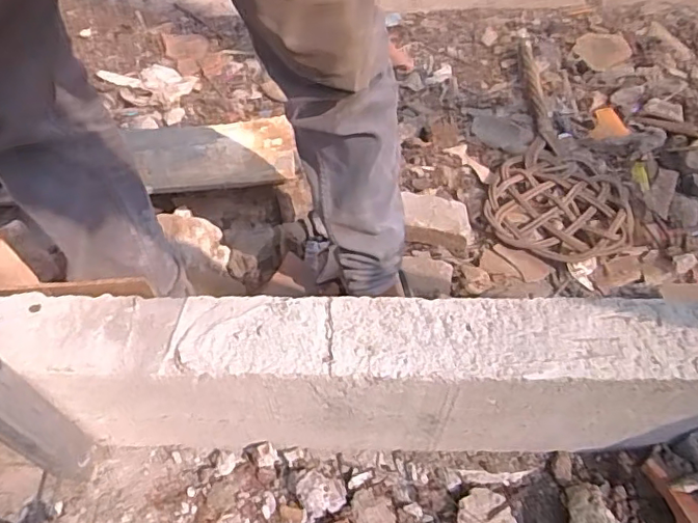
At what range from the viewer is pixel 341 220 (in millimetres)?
702

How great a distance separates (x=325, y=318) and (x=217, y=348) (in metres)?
0.088

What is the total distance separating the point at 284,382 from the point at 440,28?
3.664 ft

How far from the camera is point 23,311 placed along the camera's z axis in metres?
0.483

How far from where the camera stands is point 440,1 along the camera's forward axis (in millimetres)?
1419

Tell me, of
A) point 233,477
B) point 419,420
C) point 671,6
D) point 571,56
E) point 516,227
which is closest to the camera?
point 419,420

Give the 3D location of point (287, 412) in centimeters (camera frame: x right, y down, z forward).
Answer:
(-5.3, 12.9, 49.9)

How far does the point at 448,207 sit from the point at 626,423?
509 millimetres

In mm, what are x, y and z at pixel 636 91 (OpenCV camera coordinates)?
(564, -333, 1151)

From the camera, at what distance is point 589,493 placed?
0.507 meters

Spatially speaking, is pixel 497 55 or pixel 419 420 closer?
pixel 419 420

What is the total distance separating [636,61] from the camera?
48.08 inches

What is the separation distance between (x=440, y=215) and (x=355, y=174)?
11.69 inches

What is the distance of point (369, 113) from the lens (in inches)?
24.38

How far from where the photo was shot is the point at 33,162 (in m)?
0.548

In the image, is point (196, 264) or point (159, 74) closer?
point (196, 264)

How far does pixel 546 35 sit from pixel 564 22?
94 mm

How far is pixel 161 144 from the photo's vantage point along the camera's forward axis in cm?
94.6

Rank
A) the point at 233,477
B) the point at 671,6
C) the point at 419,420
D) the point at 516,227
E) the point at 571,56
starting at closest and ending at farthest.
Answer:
1. the point at 419,420
2. the point at 233,477
3. the point at 516,227
4. the point at 571,56
5. the point at 671,6

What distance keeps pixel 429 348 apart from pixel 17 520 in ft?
1.382

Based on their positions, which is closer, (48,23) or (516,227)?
(48,23)

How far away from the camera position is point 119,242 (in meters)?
0.645

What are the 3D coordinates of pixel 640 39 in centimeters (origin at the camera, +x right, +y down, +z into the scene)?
(63.5, -48.3, 127.8)
